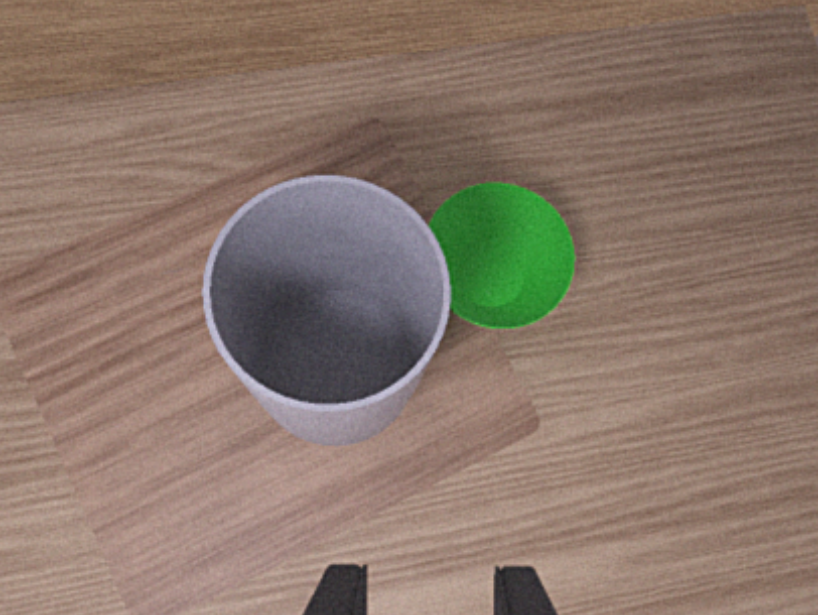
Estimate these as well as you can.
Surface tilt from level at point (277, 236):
90°
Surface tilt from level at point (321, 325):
0°
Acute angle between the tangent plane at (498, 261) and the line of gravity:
90°
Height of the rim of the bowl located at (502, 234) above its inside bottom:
3.8 cm
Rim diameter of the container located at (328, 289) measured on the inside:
11.4 cm
